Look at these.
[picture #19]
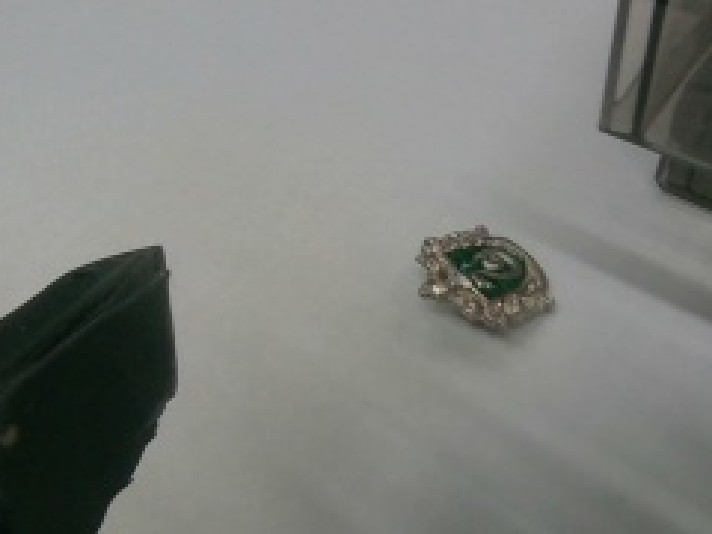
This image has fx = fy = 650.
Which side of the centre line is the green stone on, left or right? right
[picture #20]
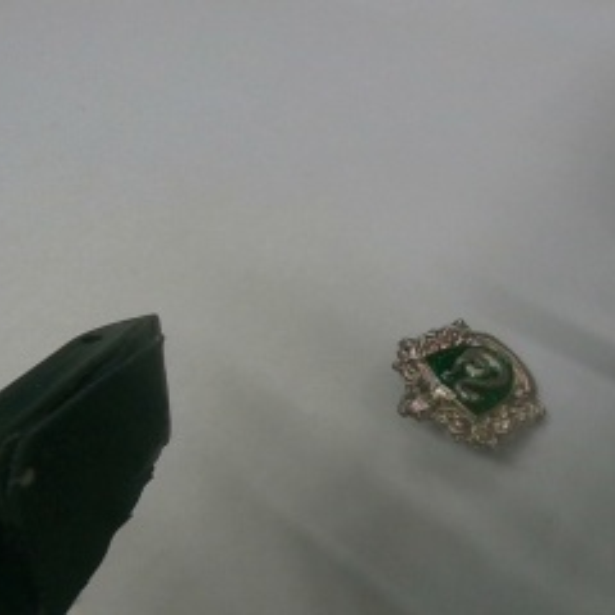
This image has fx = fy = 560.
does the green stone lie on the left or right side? right
